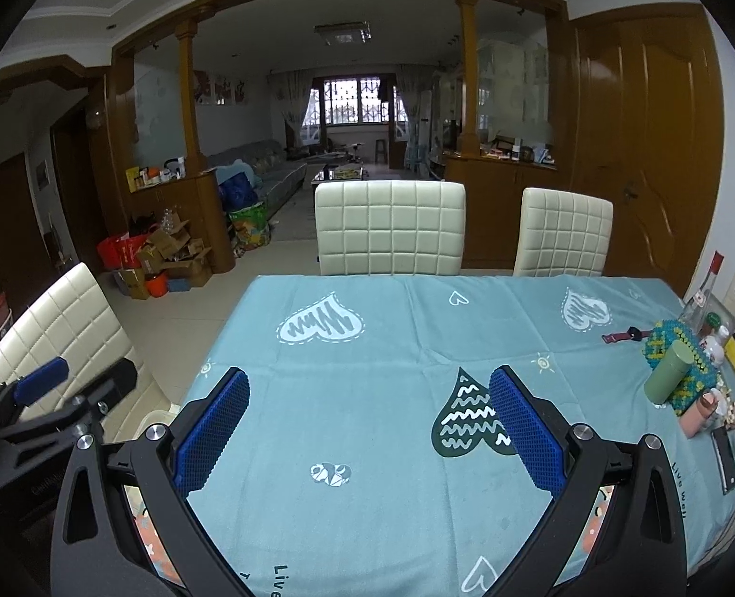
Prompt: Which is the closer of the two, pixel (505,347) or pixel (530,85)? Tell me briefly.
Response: The closer one is pixel (505,347).

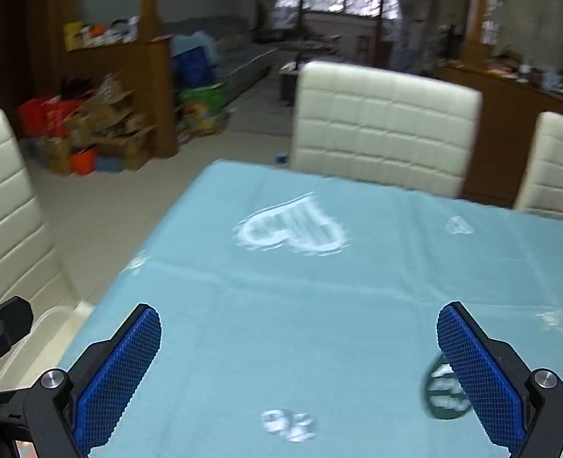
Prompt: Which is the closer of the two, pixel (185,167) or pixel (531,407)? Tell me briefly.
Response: The closer one is pixel (531,407).

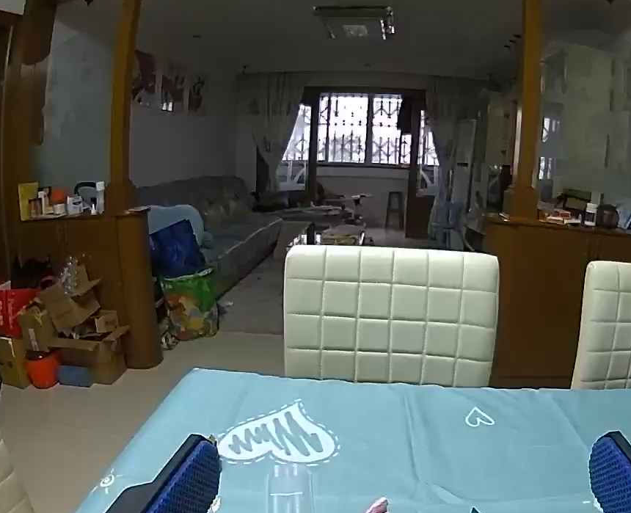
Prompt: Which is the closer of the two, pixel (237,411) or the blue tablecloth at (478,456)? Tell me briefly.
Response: The closer one is the blue tablecloth at (478,456).

